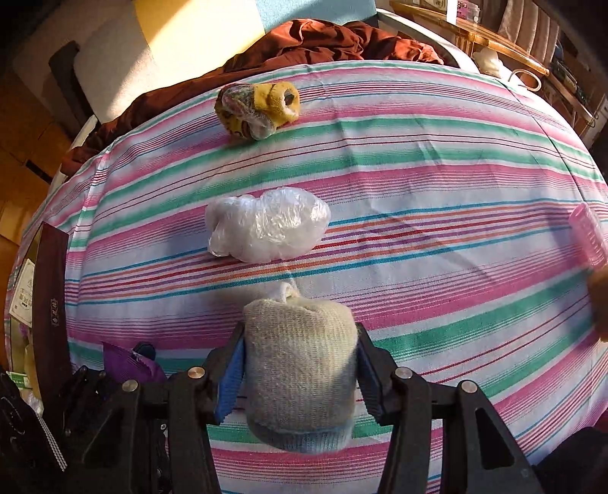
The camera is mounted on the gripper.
Input: The spot at pixel (395, 376) — depth? Reply in plain English.
Output: Maybe 7.3 centimeters.
Input: Of the striped woven sheet near (437, 197) and the spot at pixel (263, 458), which one is farther from the camera? Reply in plain English.
Output: The striped woven sheet near (437, 197), it's more distant.
Input: Which is closer to where the photo was taken from, the spot at pixel (195, 282) or the spot at pixel (226, 348)? Reply in plain English.
Output: The spot at pixel (226, 348), I think.
Input: Give me the range from the camera to the spot at pixel (192, 357). Reply in plain English.
Output: I'd estimate 13.5 centimeters.
Input: Distance of the spot at pixel (431, 226) from the lens? Reply in plain English.
Output: Maybe 13.7 centimeters.
Input: Distance from the spot at pixel (395, 376) to the striped woven sheet near (437, 197)? Reply in plain English.
Output: They're about 13.1 centimeters apart.
Input: How far is the spot at pixel (226, 348) away from the spot at pixel (130, 175)? Reply in plain English.
Output: I'd say 25.4 centimeters.
